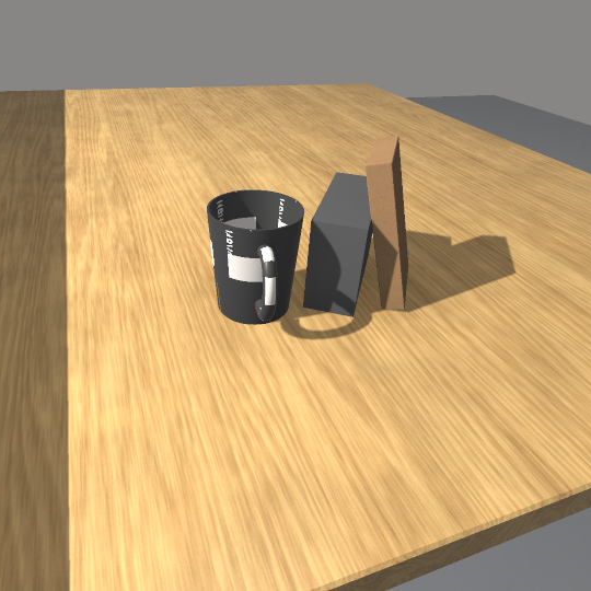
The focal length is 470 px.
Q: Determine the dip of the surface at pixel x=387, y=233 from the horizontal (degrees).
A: 90
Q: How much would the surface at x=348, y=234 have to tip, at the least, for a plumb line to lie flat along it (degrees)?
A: 0
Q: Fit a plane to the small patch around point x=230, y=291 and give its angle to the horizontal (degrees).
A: 86
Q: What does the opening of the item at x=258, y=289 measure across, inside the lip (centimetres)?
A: 6.8
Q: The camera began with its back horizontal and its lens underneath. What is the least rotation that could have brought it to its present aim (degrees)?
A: 56
